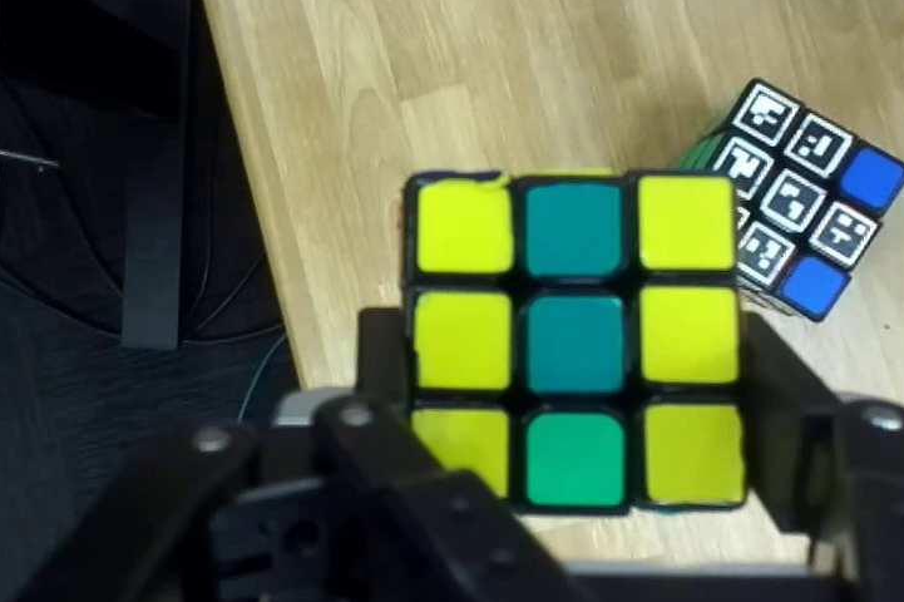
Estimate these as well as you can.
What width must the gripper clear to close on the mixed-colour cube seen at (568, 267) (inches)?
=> 2.1 in
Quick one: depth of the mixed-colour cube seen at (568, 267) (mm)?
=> 154 mm
